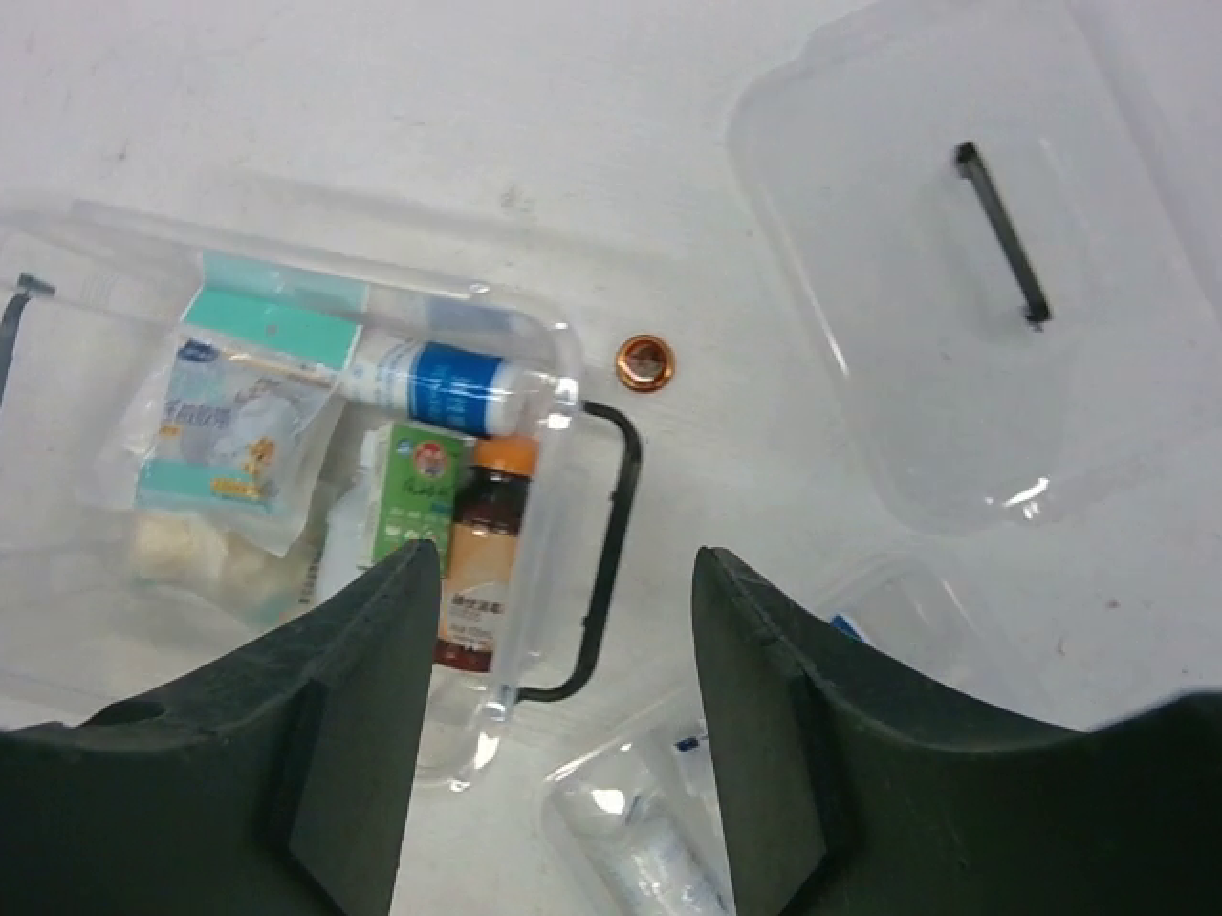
### Test: the blue label @ [452, 377] width greater than 0.02 m? Format: JSON
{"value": true}

### What is the direct line distance between the blue label @ [452, 377] and the orange cap @ [509, 454] in meters? Format: JSON
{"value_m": 0.043}

### I'd like the distance from the camera to the blue label @ [452, 377]. (Unit: meters) Format: JSON
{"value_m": 0.326}

